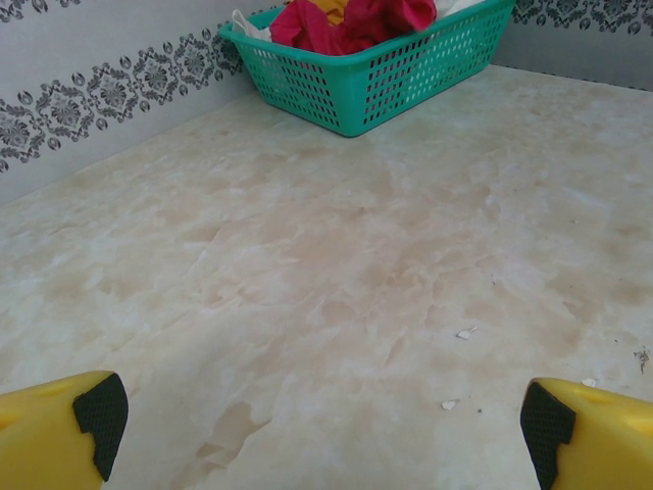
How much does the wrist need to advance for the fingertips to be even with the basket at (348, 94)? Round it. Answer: approximately 0.38 m
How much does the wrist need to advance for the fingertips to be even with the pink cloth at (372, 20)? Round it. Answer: approximately 0.41 m
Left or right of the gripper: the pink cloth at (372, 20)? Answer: right
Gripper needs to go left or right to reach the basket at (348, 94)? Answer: right
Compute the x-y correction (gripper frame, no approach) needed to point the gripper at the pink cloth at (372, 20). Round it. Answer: 0.05 m to the right, 0.10 m up
